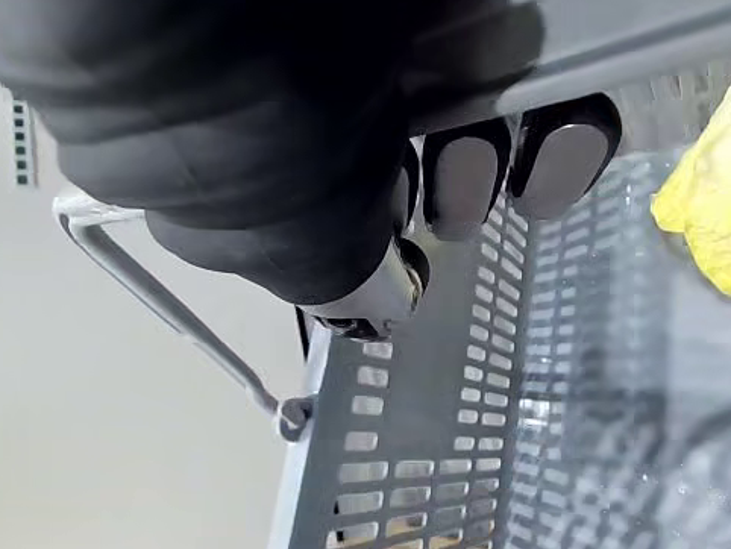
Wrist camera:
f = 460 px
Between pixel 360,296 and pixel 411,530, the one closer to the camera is pixel 360,296.
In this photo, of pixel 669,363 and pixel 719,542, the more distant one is pixel 669,363.
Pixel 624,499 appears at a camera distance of 25.7 centimetres.
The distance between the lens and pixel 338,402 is 19.9 centimetres.
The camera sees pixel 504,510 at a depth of 29.1 centimetres.
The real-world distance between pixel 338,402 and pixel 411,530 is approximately 9.4 centimetres.
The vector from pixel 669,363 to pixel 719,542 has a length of 9.5 centimetres.
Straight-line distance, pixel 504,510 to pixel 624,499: 7.3 centimetres.
